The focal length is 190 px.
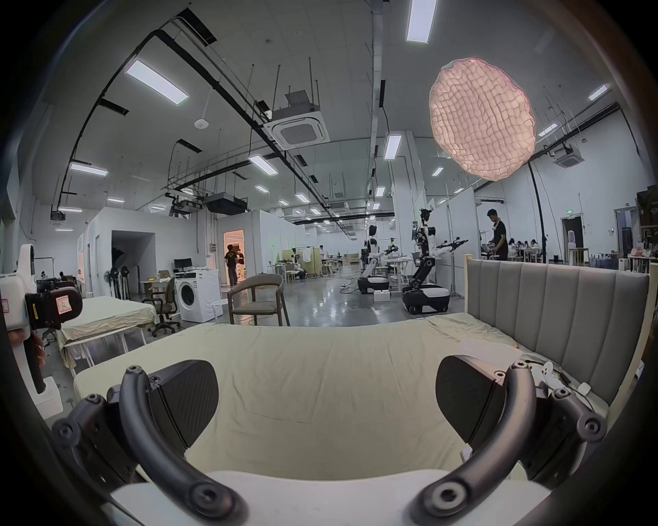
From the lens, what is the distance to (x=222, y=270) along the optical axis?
779.5 cm

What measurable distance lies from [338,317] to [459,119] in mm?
2820

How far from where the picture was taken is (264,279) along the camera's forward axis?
2262 mm

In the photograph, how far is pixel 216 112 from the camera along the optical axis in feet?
12.215

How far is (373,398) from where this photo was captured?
496 millimetres

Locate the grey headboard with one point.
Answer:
[555, 319]

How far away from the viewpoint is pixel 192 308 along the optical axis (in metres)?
2.626

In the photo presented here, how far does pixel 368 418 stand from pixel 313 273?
7.503 metres

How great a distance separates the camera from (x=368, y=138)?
5.984 meters

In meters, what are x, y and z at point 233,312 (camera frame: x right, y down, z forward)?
(-1.009, 0.515, 1.855)

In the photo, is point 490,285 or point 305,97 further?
point 305,97

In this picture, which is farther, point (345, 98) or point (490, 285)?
point (345, 98)

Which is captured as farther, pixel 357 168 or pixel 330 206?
pixel 330 206

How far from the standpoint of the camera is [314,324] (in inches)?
105.92

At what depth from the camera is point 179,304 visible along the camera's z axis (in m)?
2.666

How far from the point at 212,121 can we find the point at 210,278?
4838 mm

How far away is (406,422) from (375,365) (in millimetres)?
318

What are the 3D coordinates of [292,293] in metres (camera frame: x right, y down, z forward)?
(-1.015, 0.825, 5.303)
